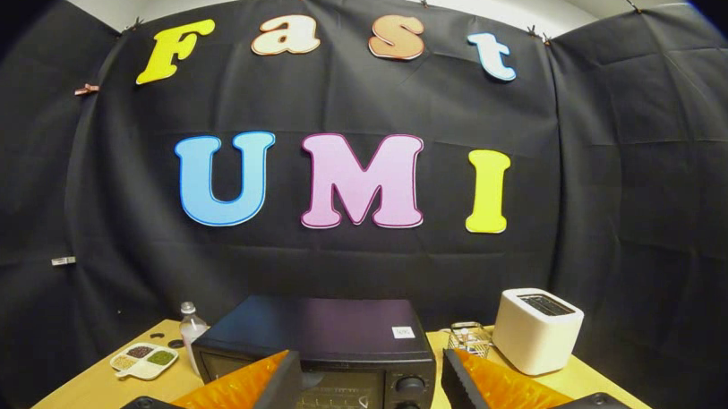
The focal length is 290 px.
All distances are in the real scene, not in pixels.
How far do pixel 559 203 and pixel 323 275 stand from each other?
0.920 metres

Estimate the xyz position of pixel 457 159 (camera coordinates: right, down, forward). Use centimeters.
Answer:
(29.5, -16.9, 89.8)

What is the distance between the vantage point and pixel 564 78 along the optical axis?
0.930 metres

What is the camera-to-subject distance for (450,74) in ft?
2.992

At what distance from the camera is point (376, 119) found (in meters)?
0.865

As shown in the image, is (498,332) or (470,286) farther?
(470,286)

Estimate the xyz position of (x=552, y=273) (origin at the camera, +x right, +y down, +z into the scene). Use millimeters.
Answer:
(745, 291, 951)

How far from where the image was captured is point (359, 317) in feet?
1.428

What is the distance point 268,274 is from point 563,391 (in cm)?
83.5

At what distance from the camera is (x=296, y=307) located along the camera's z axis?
0.471 meters

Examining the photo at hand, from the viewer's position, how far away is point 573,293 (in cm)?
86.7

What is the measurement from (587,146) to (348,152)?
2.995 ft

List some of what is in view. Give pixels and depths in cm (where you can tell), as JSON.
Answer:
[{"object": "white divided tray", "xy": [145, 360], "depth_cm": 43.1}, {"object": "oven", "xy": [327, 370], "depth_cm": 30.0}, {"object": "small wire basket", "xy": [470, 339]}, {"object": "white toaster", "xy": [537, 330], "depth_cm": 44.0}, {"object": "clear bottle", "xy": [192, 330]}]

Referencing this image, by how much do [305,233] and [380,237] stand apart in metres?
0.218

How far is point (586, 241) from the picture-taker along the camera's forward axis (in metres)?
0.866

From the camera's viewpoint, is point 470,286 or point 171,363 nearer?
point 171,363

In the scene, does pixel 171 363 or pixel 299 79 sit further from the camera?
pixel 299 79

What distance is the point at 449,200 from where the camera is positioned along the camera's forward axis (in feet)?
2.917
